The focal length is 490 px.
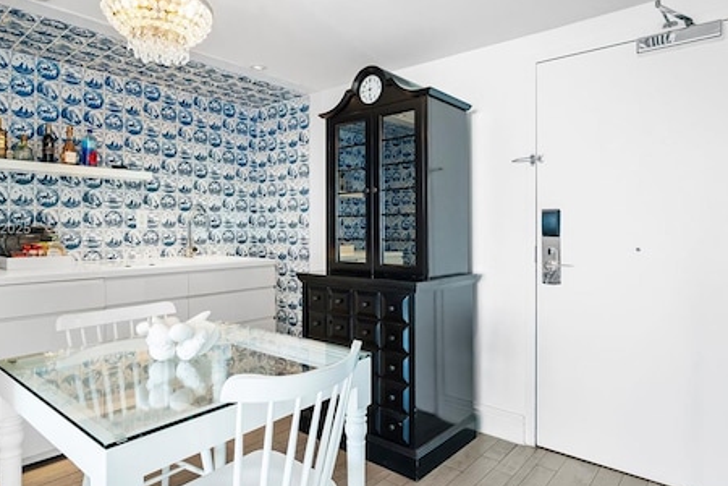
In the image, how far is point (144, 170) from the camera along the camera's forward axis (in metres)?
3.55

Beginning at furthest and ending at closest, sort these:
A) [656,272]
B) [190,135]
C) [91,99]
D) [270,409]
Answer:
1. [190,135]
2. [91,99]
3. [656,272]
4. [270,409]

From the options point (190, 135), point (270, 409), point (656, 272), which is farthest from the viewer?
point (190, 135)

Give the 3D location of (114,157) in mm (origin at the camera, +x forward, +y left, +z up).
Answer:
(3375, 1771, 602)

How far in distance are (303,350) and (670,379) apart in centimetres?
188

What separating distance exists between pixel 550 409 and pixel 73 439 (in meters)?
2.53

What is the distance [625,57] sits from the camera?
2629 mm

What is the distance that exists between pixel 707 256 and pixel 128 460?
102 inches

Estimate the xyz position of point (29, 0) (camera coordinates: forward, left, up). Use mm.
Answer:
(2314, 1649, 1193)

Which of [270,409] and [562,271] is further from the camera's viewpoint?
[562,271]

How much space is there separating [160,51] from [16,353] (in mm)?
1776

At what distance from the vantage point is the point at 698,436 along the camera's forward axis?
2.46m

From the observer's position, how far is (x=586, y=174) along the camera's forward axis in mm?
2755

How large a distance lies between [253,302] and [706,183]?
289 centimetres

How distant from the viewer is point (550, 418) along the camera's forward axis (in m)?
2.92

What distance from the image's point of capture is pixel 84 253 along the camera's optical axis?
10.6 ft

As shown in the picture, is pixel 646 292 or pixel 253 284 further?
pixel 253 284

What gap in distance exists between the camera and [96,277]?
2.74 meters

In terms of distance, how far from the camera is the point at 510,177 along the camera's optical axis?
3.03 meters

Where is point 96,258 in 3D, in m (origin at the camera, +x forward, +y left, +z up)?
(3.30, 1.85, -0.10)

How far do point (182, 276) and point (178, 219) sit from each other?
2.58 ft

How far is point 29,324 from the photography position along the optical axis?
2.50 meters

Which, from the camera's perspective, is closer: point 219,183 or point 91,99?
point 91,99
